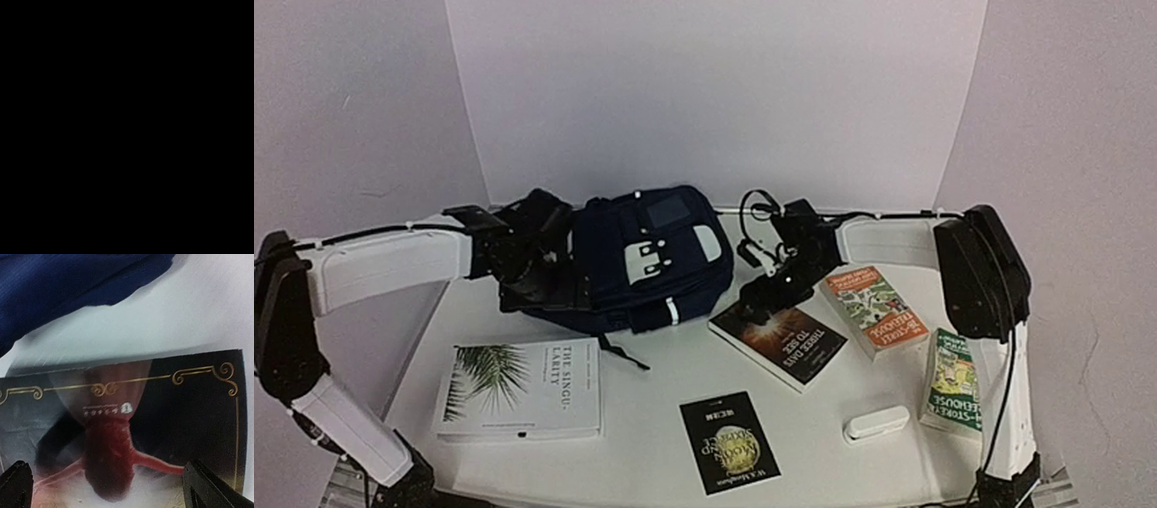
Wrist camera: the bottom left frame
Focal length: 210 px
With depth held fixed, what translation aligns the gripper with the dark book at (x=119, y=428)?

Approximately 0.3 cm to the right and 1.6 cm up.

